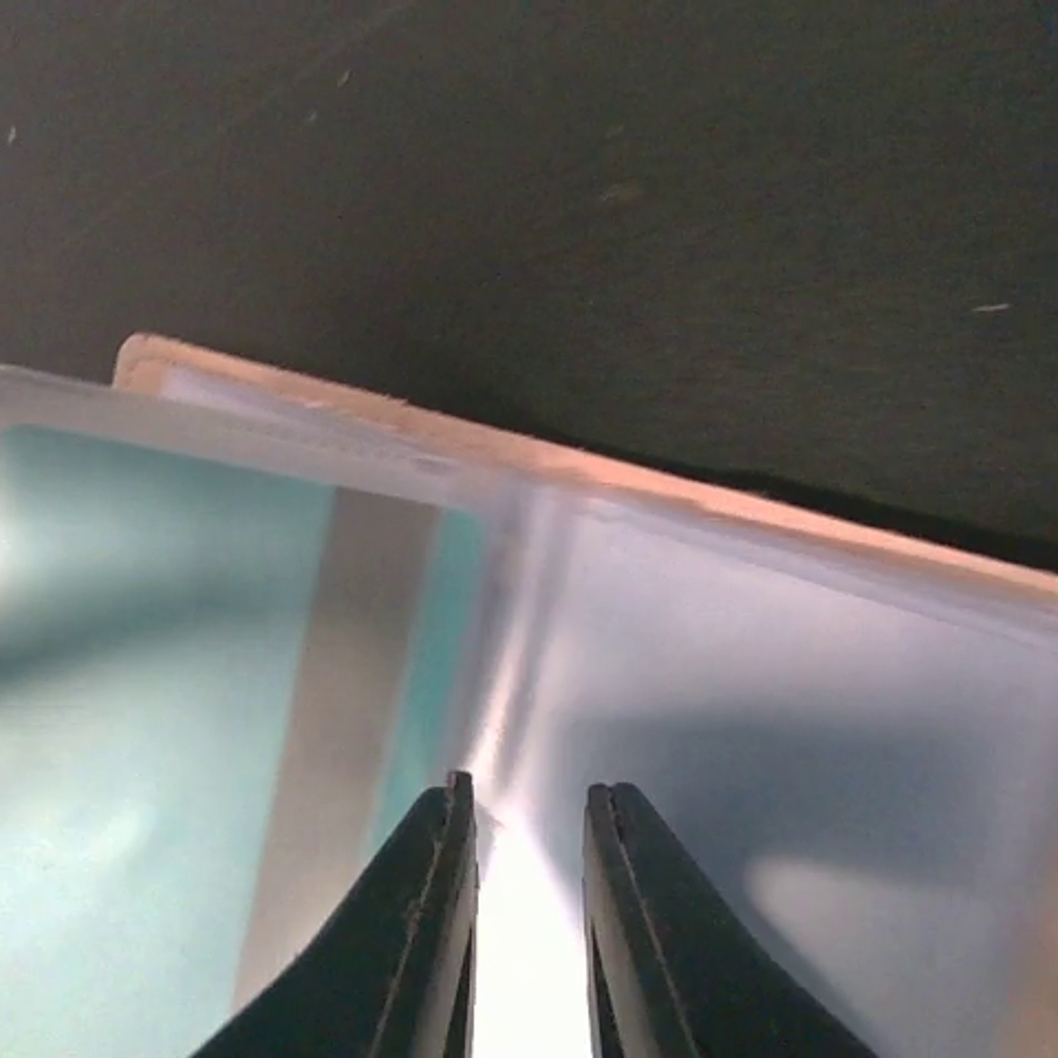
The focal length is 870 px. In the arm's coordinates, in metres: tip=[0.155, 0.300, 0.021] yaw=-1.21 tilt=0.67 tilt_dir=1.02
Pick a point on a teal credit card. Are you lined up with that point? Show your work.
Teal credit card: at (201, 655)
Spot straight below the gripper: (577, 804)
Error right in the picture ≈ -0.031 m
Error up in the picture ≈ 0.019 m
Picture right, in the arm's axes = (cos(yaw), sin(yaw)) = (cos(-1.21), sin(-1.21)) = (0.353, -0.936)
Picture up, in the arm's axes = (-sin(yaw), cos(yaw)) = (0.936, 0.353)
Move = error right × picture right + error up × picture up = -0.031 × (0.353, -0.936) + 0.019 × (0.936, 0.353) = (0.007, 0.036) m
New position = tip + move = (0.155, 0.300) + (0.007, 0.036) = (0.162, 0.336) m
Length of the move = √(0.007² + 0.036²) = 0.037 m
Lined up (within 0.02 m)? 0.037 ≥ 0.02, so no
